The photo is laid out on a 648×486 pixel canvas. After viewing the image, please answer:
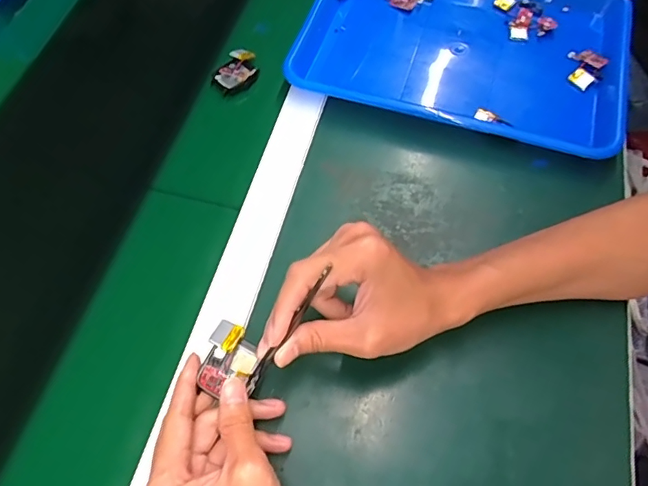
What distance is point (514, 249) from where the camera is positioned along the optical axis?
370 mm

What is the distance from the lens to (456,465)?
1.175 feet

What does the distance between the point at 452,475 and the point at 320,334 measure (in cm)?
14.1

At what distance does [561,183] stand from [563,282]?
0.14 meters

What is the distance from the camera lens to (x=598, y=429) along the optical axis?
0.37m

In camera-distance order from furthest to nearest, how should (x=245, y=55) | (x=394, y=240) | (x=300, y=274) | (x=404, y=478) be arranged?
(x=245, y=55) > (x=394, y=240) > (x=404, y=478) > (x=300, y=274)

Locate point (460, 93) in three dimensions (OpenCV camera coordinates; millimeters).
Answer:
(139, -152, 505)

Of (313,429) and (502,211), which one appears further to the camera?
(502,211)

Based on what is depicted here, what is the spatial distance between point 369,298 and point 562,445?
187 millimetres

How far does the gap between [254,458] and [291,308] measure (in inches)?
3.51

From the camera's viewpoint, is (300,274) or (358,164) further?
(358,164)

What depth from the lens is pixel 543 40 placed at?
0.54m

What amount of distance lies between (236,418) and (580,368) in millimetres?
263

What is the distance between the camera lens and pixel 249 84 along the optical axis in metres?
0.53

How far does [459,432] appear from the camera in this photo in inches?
14.49

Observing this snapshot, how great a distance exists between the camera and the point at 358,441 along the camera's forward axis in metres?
0.37

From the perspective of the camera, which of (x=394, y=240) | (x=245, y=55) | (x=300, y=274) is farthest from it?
(x=245, y=55)

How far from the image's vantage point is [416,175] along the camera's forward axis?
47.1 centimetres

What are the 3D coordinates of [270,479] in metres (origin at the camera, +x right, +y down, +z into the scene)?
(-0.031, 0.138, 0.296)

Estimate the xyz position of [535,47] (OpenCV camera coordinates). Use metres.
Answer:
(0.231, -0.213, 0.541)

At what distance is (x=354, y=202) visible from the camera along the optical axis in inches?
18.18

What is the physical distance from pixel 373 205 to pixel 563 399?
0.22m

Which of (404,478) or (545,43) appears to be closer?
(404,478)
